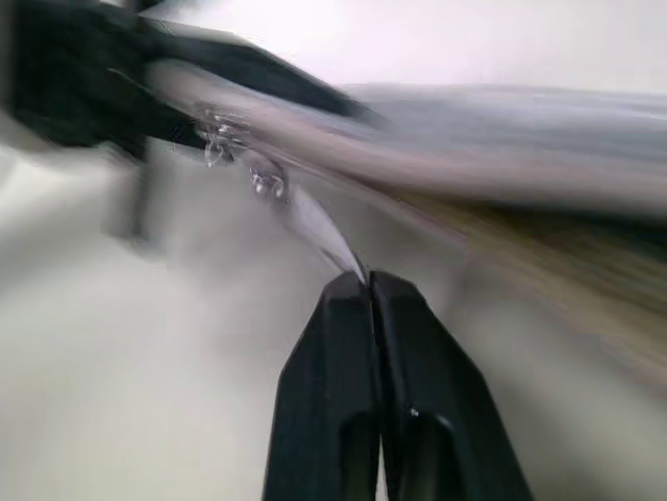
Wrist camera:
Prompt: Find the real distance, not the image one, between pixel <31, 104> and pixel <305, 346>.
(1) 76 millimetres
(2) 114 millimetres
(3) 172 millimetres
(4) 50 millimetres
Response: 2

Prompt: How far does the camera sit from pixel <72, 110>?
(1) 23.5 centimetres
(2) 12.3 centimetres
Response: 2

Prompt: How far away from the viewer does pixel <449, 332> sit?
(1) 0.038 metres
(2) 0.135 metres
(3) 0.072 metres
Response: 3

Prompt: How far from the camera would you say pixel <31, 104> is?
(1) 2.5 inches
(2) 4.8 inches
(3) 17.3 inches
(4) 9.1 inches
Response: 2

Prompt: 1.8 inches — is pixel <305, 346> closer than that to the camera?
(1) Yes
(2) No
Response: 2

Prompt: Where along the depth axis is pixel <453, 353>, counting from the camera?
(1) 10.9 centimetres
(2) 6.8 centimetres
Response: 2

